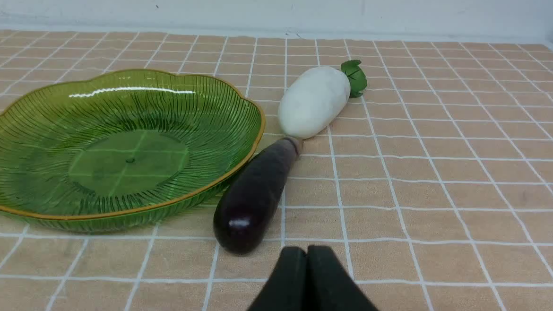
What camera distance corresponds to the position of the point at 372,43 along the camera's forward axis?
70.4 centimetres

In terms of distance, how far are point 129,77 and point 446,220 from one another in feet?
1.149

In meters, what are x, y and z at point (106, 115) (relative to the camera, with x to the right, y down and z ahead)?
(-0.178, -0.042, 0.461)

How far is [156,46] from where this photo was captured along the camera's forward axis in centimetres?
67.2

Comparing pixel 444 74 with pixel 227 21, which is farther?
pixel 227 21

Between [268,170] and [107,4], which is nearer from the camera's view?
[268,170]

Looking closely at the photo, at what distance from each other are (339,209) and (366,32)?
0.475 metres

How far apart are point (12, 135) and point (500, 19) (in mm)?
724

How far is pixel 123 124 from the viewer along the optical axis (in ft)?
1.500

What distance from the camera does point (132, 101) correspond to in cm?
46.9

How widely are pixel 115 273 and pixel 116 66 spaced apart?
1.267 ft

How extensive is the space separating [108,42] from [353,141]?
0.445 metres

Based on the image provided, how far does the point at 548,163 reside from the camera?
411mm

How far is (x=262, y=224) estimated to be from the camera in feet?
0.965

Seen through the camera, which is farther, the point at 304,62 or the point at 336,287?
the point at 304,62

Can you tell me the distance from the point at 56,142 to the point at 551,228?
44.3 centimetres

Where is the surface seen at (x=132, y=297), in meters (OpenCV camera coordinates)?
(-0.092, 0.090, 0.275)

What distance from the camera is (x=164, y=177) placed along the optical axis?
15.10 inches

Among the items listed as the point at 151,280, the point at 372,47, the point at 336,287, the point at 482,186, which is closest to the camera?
the point at 336,287

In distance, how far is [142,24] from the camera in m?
0.736

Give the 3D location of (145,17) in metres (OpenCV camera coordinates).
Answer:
(-0.217, -0.228, 0.728)

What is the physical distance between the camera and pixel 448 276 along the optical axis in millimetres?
290

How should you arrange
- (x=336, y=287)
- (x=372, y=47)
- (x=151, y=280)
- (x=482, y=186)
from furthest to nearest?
(x=372, y=47), (x=482, y=186), (x=151, y=280), (x=336, y=287)
